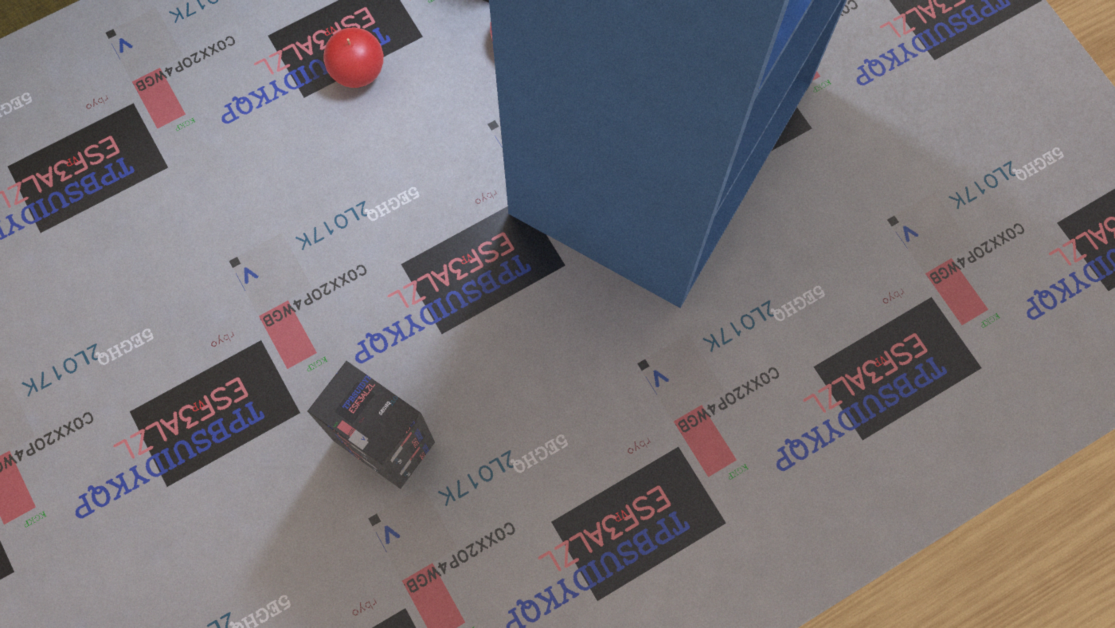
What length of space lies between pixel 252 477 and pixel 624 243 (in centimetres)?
46.6

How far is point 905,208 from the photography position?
1401 millimetres

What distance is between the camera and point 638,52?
35.80 inches

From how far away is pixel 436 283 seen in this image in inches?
54.03

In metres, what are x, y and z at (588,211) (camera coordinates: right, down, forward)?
(0.032, -0.104, 1.253)

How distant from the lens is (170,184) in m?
1.405

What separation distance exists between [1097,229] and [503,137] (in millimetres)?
696

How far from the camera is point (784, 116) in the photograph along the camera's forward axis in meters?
1.418

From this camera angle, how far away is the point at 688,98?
3.049 feet

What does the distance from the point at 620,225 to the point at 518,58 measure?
0.264m

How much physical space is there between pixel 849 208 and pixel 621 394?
0.340 m

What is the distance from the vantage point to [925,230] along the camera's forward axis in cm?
139.3

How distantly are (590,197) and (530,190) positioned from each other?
3.86 inches

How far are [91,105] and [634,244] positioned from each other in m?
0.665

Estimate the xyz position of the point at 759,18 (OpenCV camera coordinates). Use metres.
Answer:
(0.129, -0.188, 0.786)

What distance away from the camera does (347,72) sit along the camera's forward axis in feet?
4.570

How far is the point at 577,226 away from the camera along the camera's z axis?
4.301 ft

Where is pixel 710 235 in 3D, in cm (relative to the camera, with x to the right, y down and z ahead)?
(17.0, -8.8, 137.5)
